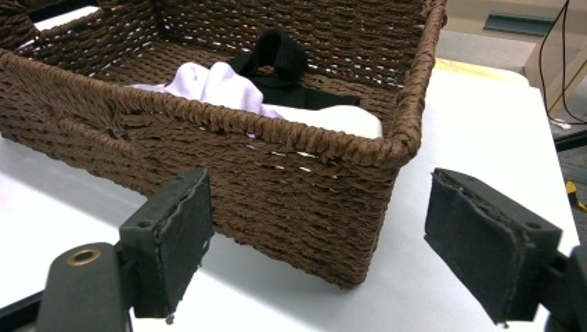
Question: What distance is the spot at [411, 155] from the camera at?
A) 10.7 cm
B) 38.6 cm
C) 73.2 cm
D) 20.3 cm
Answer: A) 10.7 cm

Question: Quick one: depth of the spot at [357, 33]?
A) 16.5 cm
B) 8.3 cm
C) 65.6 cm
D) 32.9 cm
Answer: D) 32.9 cm

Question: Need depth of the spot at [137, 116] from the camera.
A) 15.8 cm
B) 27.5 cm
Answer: A) 15.8 cm

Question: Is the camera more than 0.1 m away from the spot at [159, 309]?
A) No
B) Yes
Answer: A) No

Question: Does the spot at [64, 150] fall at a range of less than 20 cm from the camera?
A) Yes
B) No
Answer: B) No

